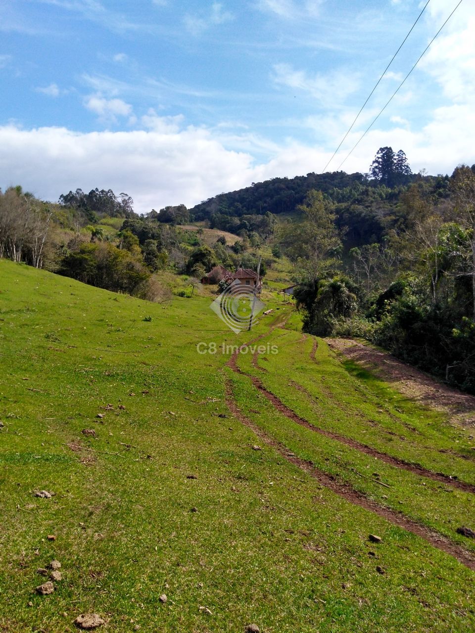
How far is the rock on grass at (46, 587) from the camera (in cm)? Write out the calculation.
Edge pixels: (36, 592), (53, 583)
Real span ≈ 27.8 cm
Apparent span = √((53 - 36)² + (592 - 583)²) = 19 px
Focal length ≈ 370 px
Depth = focal length × real span / apparent span = 370 × 27.8 / 19 = 541.4 cm
